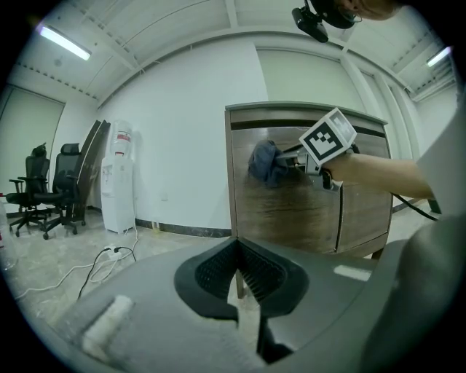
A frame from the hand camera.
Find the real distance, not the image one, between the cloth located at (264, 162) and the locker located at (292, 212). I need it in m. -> Estimated: 0.179 metres.
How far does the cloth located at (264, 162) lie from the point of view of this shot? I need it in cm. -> That's 27.5 centimetres.
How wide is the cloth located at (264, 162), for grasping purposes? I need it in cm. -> That'd be about 11.0 centimetres.
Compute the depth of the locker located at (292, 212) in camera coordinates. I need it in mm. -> Somewhere near 310 millimetres.
